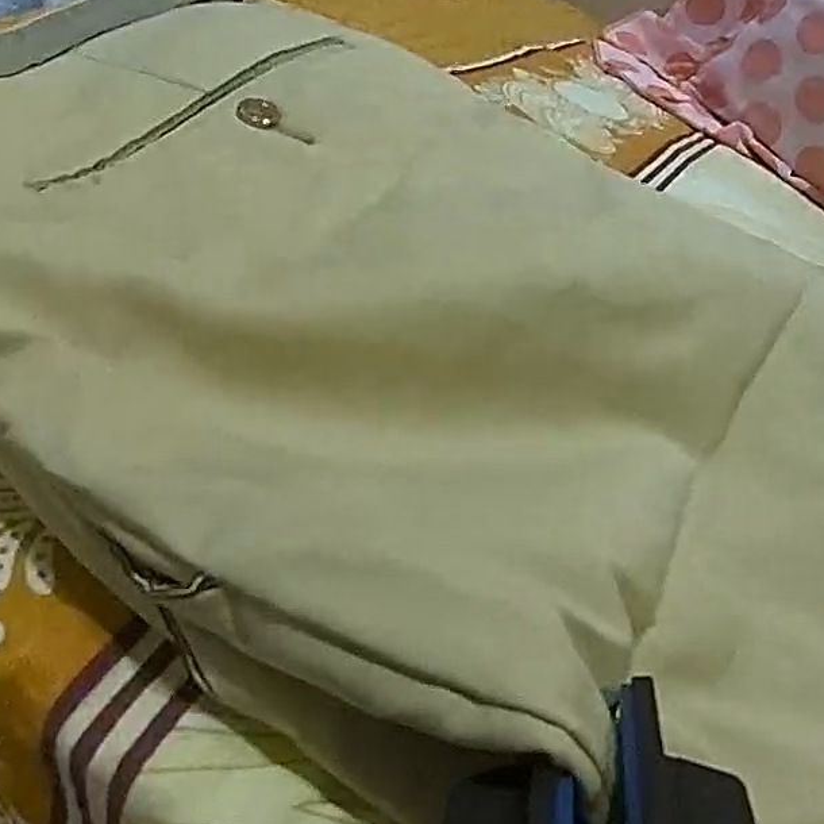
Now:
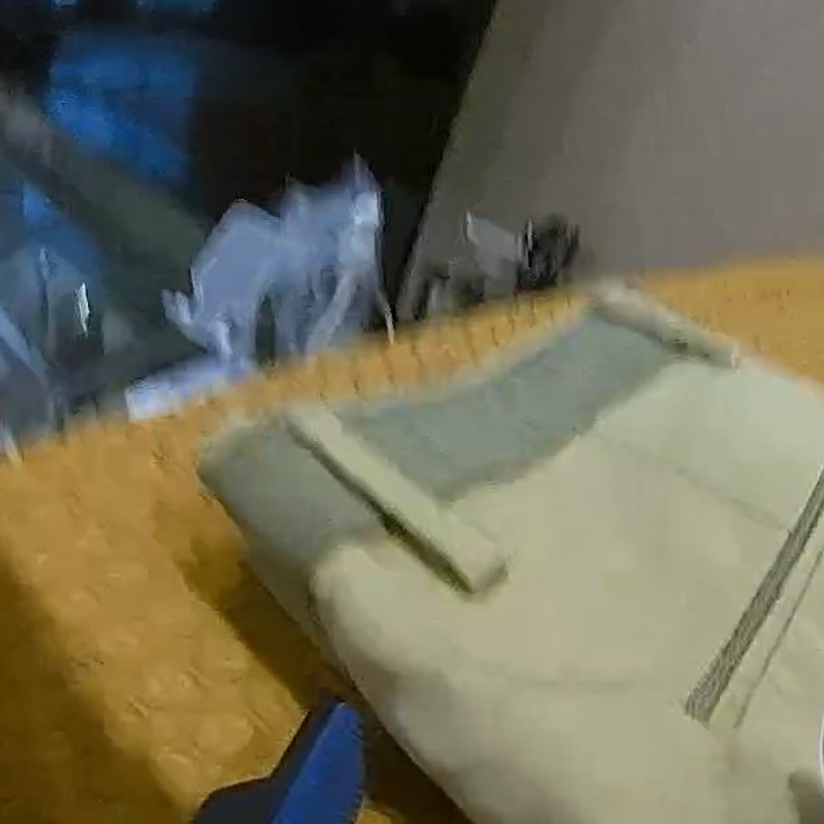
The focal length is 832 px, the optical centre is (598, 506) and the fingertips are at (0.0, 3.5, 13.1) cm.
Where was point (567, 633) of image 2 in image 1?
out of view
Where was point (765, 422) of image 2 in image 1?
[247, 34]
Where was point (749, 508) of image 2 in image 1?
[176, 80]
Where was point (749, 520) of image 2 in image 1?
[176, 88]
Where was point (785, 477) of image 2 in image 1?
[226, 61]
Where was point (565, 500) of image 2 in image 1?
[27, 85]
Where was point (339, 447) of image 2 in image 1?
out of view
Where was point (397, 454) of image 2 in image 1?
out of view
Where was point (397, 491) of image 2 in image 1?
out of view
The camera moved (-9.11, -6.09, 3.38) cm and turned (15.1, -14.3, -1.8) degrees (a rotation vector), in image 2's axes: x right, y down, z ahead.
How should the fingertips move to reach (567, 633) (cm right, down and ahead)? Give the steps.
Same point in image 1: out of view, so can't triangulate
Depth by eye ≈ 13.4 cm
Right of the camera = (x − centre x) × depth ÷ focal length = (567 − 598) × 13.4 ÷ 832 = -0.5 cm
Down from the camera = (y − centre y) × depth ÷ focal length = (633 − 506) × 13.4 ÷ 832 = 2.0 cm
Offset = (right, down, depth) − fingertips = (-0.5, 2.0, 13.4) − (0.0, 3.5, 13.1) = (-0.5, -1.5, 0.3) cm
Between the fingers? maybe
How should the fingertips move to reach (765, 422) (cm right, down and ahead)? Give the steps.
Same point in image 1: (247, 34)
Lens distortion: too large to triangulate
Depth by eye ≈ 21.9 cm
Right of the camera = (x − centre x) × depth ÷ focal length = (765 − 598) × 21.9 ÷ 832 = 4.4 cm
Down from the camera = (y − centre y) × depth ÷ focal length = (422 − 506) × 21.9 ÷ 832 = -2.2 cm
Offset = (right, down, depth) − fingertips = (4.4, -2.2, 21.9) − (0.0, 3.5, 13.1) = (4.4, -5.7, 8.8) cm
Between the fingers? no
